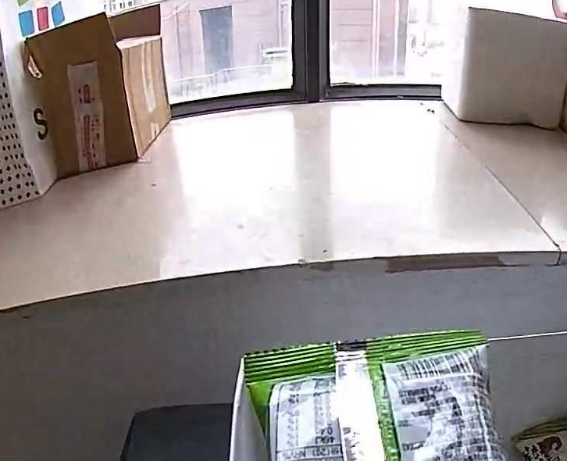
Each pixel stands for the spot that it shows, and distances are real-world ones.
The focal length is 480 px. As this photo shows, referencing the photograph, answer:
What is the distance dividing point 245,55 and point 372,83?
23.4 centimetres

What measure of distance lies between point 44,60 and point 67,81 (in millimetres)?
48

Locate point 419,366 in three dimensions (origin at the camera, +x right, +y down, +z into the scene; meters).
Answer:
(0.037, 0.037, 0.124)

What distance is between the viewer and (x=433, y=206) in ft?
1.365

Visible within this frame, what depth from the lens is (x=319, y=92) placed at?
82.9 cm

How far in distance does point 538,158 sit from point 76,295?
20.57 inches

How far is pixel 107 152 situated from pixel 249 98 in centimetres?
30.1

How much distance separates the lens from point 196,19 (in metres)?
0.808

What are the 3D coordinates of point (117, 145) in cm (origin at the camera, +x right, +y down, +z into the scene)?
(-22.8, -12.5, 62.8)

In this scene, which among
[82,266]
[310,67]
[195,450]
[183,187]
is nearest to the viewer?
[195,450]

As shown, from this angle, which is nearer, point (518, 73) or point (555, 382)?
point (555, 382)

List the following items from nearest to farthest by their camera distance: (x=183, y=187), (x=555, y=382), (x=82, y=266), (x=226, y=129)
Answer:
(x=555, y=382)
(x=82, y=266)
(x=183, y=187)
(x=226, y=129)

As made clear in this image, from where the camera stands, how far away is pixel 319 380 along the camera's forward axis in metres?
0.128

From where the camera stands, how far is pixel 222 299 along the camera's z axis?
14.09 inches

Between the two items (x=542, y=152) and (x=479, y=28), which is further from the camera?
(x=479, y=28)

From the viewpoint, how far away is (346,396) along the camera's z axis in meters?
0.120

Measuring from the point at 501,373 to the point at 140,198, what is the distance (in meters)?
0.398

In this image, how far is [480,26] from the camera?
0.599 meters

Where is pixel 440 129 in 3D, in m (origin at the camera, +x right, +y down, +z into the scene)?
(0.209, -0.149, 0.640)

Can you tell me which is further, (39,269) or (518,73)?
(518,73)

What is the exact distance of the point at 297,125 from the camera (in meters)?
0.692

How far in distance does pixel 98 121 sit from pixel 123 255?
0.985 ft

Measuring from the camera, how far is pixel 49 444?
1.417 feet
